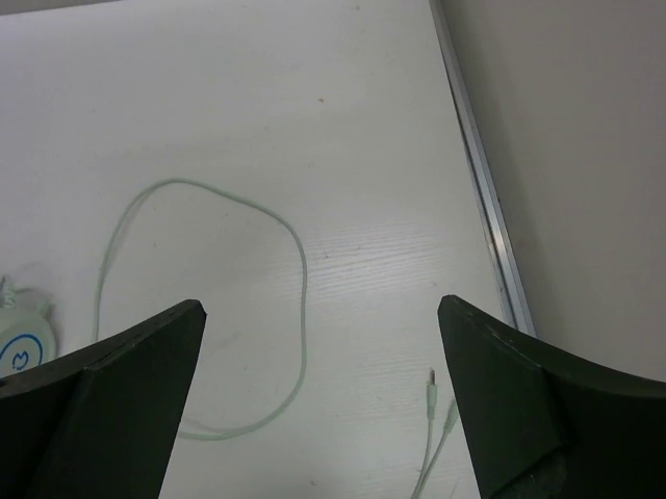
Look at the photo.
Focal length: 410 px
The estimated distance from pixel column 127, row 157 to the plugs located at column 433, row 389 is 43 cm.
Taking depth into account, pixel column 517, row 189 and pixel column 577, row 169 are 10 cm apart.
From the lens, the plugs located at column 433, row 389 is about 41 cm away.
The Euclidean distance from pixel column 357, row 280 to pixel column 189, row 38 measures 38 cm.
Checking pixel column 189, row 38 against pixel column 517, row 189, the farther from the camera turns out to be pixel column 189, row 38.
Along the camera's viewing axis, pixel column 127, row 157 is 48 cm out.
